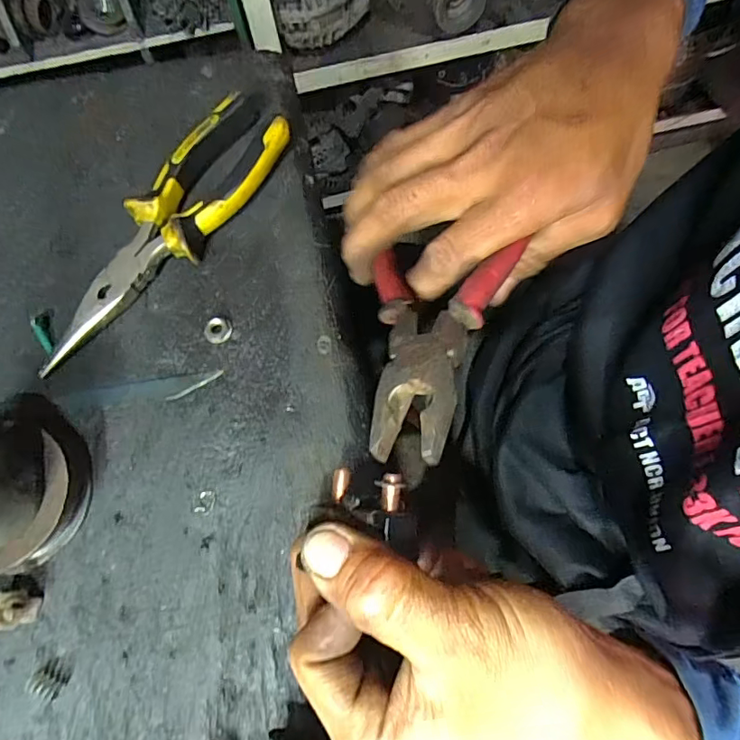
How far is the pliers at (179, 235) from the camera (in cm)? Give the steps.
Opposite edges: (287, 120), (39, 377)
Physical span parallel to the image plane ≈ 20.9 cm
Span in pixels = √((287 - 39)² + (377 - 120)²) = 357 px
Focal length ≈ 510 px
Depth = focal length × physical span / span in pixels = 510 × 20.9 / 357 = 29.9 cm
